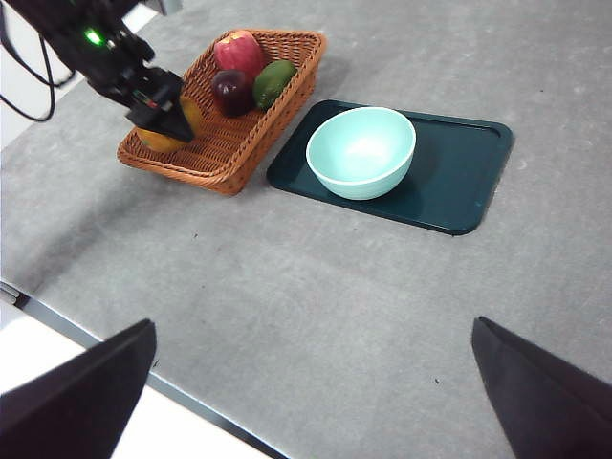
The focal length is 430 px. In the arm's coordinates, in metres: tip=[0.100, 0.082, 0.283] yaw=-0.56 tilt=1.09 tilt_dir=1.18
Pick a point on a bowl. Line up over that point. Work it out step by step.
Bowl: pixel (360, 152)
Spot straight below the gripper: below the picture
Offset right in the picture: about -0.015 m
Offset up in the picture: about 0.351 m
Picture right, in the arm's axes = (cos(yaw), sin(yaw)) = (cos(-0.56), sin(-0.56)) = (0.847, -0.531)
Picture up, in the arm's axes = (-sin(yaw), cos(yaw)) = (0.531, 0.847)
Move = offset right * picture right + offset up * picture up = -0.015 * (0.847, -0.531) + 0.351 * (0.531, 0.847) = (0.174, 0.305) m
Goal = tip + move = (0.100, 0.082) + (0.174, 0.305) = (0.274, 0.387) m
Length of the move = sqrt(0.174^2 + 0.305^2) = 0.351 m
Lined up already (within 0.02 m)? 0.351 >= 0.02, so no
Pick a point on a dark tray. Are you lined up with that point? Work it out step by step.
Dark tray: pixel (443, 195)
Spot straight below the gripper: below the picture
Offset right in the picture: about 0.069 m
Offset up in the picture: about 0.274 m
Picture right, in the arm's axes = (cos(yaw), sin(yaw)) = (cos(-0.56), sin(-0.56)) = (0.847, -0.531)
Picture up, in the arm's axes = (-sin(yaw), cos(yaw)) = (0.531, 0.847)
Move = offset right * picture right + offset up * picture up = 0.069 * (0.847, -0.531) + 0.274 * (0.531, 0.847) = (0.204, 0.195) m
Goal = tip + move = (0.100, 0.082) + (0.204, 0.195) = (0.304, 0.277) m
Length of the move = sqrt(0.204^2 + 0.195^2) = 0.282 m
Lined up (within 0.02 m)? 0.282 >= 0.02, so no
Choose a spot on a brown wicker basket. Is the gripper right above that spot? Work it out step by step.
Brown wicker basket: pixel (245, 145)
Spot straight below the gripper: below the picture
Offset right in the picture: about -0.142 m
Offset up in the picture: about 0.345 m
Picture right, in the arm's axes = (cos(yaw), sin(yaw)) = (cos(-0.56), sin(-0.56)) = (0.847, -0.531)
Picture up, in the arm's axes = (-sin(yaw), cos(yaw)) = (0.531, 0.847)
Move = offset right * picture right + offset up * picture up = -0.142 * (0.847, -0.531) + 0.345 * (0.531, 0.847) = (0.063, 0.368) m
Goal = tip + move = (0.100, 0.082) + (0.063, 0.368) = (0.163, 0.450) m
Length of the move = sqrt(0.063^2 + 0.368^2) = 0.373 m
Lined up (within 0.02 m)? 0.373 >= 0.02, so no
